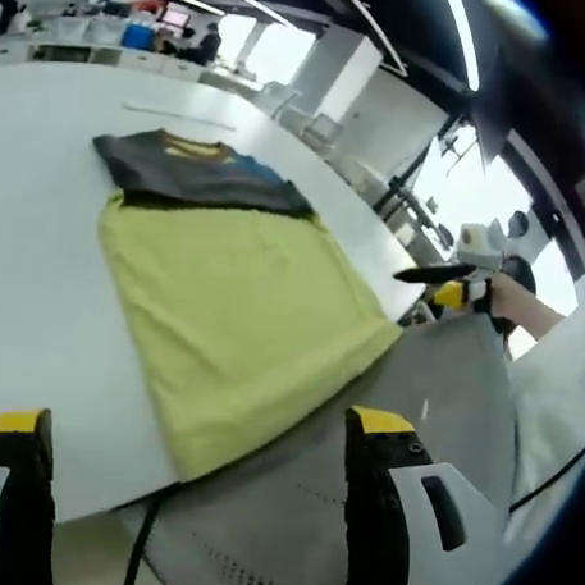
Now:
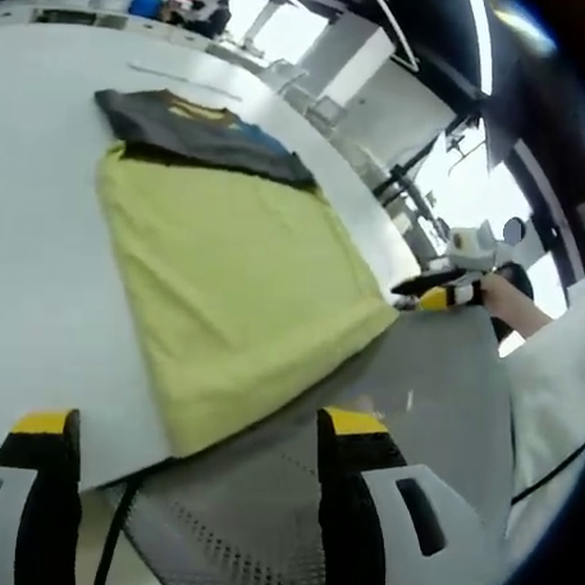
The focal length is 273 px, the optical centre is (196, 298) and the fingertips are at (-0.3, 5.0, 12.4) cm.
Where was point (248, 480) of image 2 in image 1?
[252, 501]
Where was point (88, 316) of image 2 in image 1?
[97, 361]
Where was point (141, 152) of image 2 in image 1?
[140, 199]
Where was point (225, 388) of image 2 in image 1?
[227, 418]
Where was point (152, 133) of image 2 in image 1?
[149, 179]
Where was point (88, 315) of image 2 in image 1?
[97, 360]
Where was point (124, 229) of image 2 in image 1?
[127, 279]
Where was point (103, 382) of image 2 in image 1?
[110, 416]
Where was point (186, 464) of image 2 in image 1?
[191, 487]
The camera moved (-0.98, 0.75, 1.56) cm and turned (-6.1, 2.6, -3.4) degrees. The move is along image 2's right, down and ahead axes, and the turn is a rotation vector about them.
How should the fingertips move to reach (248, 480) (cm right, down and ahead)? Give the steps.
Match in image 1: (252, 501)
Lens distortion: significant, but it mostly cancels in the depth
Without the rotation = (252, 501) rotated by (6.1, -2.6, 3.4) degrees = (225, 460)
Parallax in x = 225 - 248 = -23 px
Pixels from centre = 225 - 196 = 29 px
Depth = (focal length × move right - pixels from centre × move ahead) / parallax = (273 × (-0.98) - 29 × 1.56) / (-23) = (-267.54 - 45.24) / (-23) = -312.78 / (-23) = 13.6 cm
Right of the camera ≈ 3.2 cm
Down from the camera ≈ 11.1 cm
Offset = (right, down, depth) - fingertips = (3.2, 11.1, 13.6) - (-0.3, 5.0, 12.4) = (3.5, 6.1, 1.2) cm
Would closing now pinch that exact spot? no
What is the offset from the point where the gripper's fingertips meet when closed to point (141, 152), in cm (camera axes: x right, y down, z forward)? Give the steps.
Match in image 1: (140, 199)
Lens distortion: too large to triangulate
Estimated depth ≈ 22.7 cm
Right of the camera ≈ -5.2 cm
Down from the camera ≈ -13.7 cm
Offset = (right, down, depth) - fingertips = (-5.2, -13.7, 22.7) - (-0.3, 5.0, 12.4) = (-4.9, -18.7, 10.3) cm
Would closing now pinch that exact spot? no
